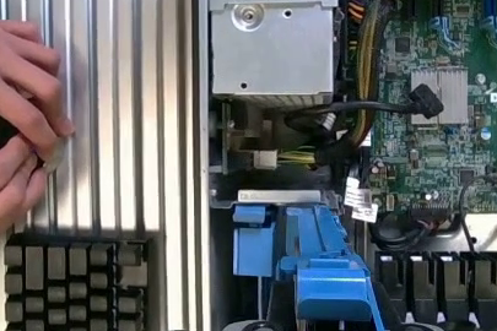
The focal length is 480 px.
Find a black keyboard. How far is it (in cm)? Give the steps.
Position in the image: (75, 291)
Edge pixels: (9, 323), (145, 323)
Size in the image = 145 - 9 = 136 px
Physical size ≈ 12.0 cm
Distance = focal length × physical size / size in the image = 480 × 12.0 / 136 = 42.4 cm
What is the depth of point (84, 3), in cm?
42.5
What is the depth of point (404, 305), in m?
0.32
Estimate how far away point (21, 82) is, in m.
0.37
